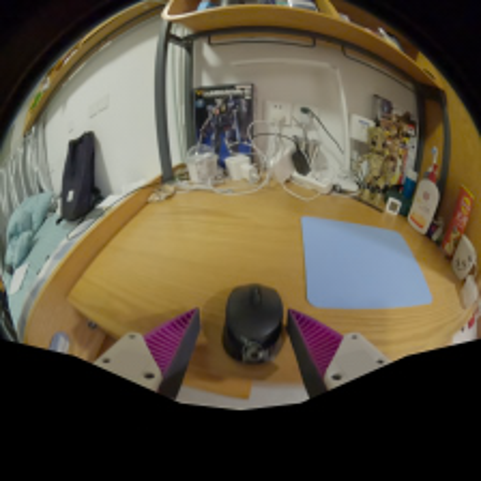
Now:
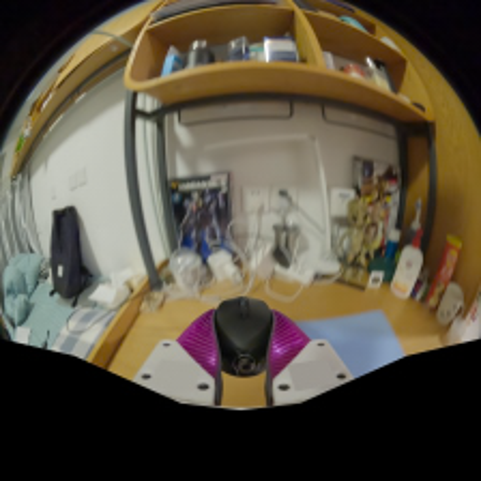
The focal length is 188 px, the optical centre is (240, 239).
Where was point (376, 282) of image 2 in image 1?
[394, 209]
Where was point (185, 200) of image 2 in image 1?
[208, 105]
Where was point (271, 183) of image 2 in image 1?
[293, 101]
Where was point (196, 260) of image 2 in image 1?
[213, 156]
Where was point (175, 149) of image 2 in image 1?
[201, 67]
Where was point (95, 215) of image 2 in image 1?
[113, 134]
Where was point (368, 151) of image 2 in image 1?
[387, 93]
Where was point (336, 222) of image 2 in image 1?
[355, 146]
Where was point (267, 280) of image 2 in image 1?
[284, 181]
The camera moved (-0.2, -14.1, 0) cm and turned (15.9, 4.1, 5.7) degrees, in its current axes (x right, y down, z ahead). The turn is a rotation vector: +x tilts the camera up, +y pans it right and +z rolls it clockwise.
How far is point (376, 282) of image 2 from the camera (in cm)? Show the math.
Match in image 1: (394, 209)
Lens distortion: too large to triangulate
Estimated depth ≈ 44.2 cm
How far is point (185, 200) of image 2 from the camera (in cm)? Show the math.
Match in image 1: (208, 105)
Lens distortion: too large to triangulate
Estimated depth ≈ 54.7 cm
